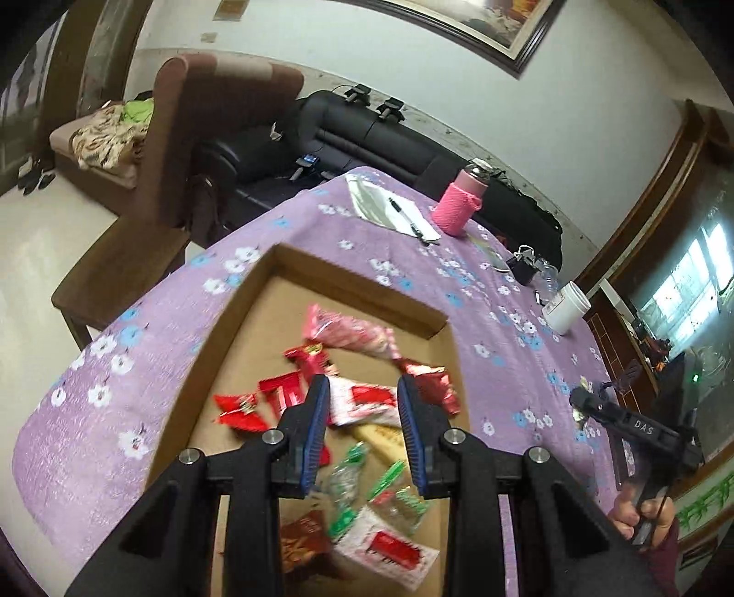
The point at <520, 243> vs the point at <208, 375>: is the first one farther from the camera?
Yes.
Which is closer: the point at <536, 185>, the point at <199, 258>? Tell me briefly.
Should be the point at <199, 258>.
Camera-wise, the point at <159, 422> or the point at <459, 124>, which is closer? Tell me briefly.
That would be the point at <159, 422>.
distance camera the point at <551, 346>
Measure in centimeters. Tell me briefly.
About 48.1 cm from the camera.
